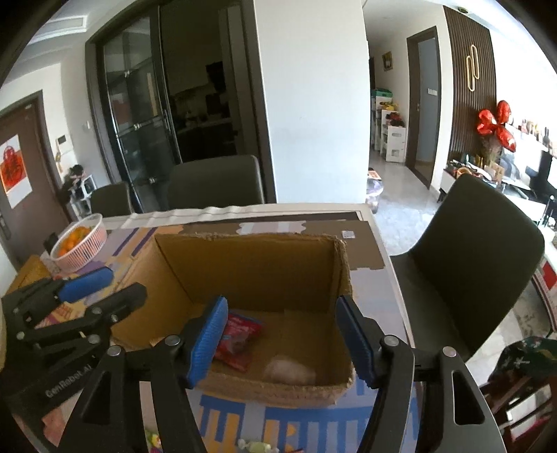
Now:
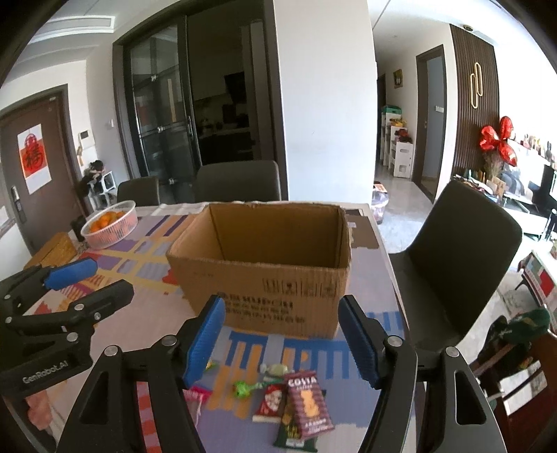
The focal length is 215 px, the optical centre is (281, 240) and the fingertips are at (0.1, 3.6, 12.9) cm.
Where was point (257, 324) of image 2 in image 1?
[231, 386]
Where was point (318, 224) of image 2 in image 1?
[306, 258]
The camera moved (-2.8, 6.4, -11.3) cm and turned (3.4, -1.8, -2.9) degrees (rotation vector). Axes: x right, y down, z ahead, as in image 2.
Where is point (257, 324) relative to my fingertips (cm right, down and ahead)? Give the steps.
Same point in image 1: (231, 386)
Lens distortion: too large to triangulate
Depth by eye ≈ 30.3 cm
Right of the camera ≈ -3.7 cm
Down from the camera ≈ 12.6 cm
Offset = (right, down, depth) - fingertips = (-3.7, 12.6, 30.3) - (0.1, 3.6, 12.9) = (-3.8, 9.0, 17.4) cm
Between the fingers? no
